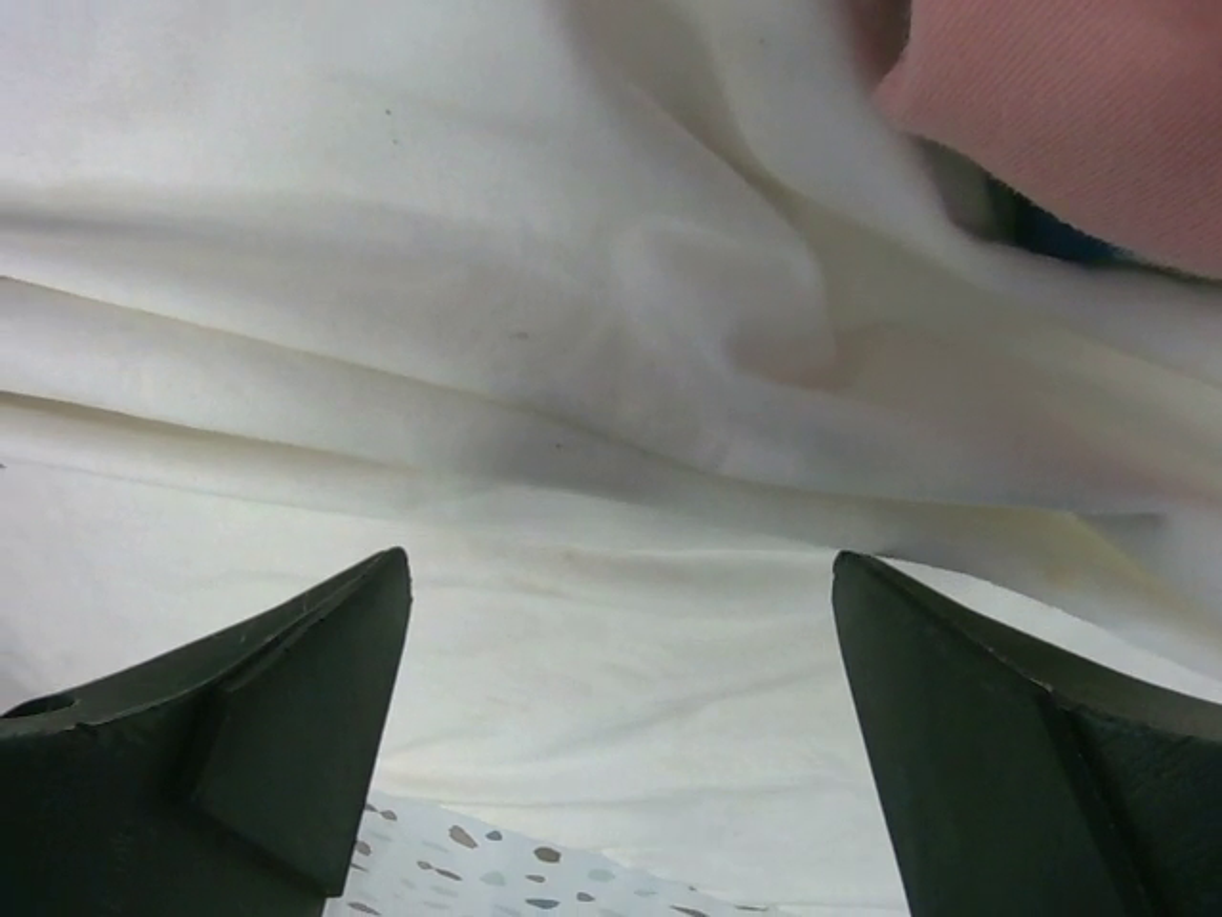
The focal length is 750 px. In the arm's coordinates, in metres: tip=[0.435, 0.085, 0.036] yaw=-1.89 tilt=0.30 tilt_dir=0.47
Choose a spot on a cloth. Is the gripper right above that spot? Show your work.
Cloth: pixel (1083, 104)
Spot straight below the gripper: (641, 490)
Error right in the image ≈ 0.050 m
Error up in the image ≈ 0.090 m
Image right, in the arm's axes = (cos(yaw), sin(yaw)) = (cos(-1.89), sin(-1.89)) = (-0.314, -0.949)
Image up, in the arm's axes = (-sin(yaw), cos(yaw)) = (0.949, -0.314)
Move = error right × image right + error up × image up = 0.050 × (-0.314, -0.949) + 0.090 × (0.949, -0.314) = (0.070, -0.076) m
Goal = tip + move = (0.435, 0.085) + (0.070, -0.076) = (0.505, 0.009) m
Length of the move = √(0.070² + (-0.076)²) = 0.103 m
Lined up (within 0.02 m)? 0.103 ≥ 0.02, so no
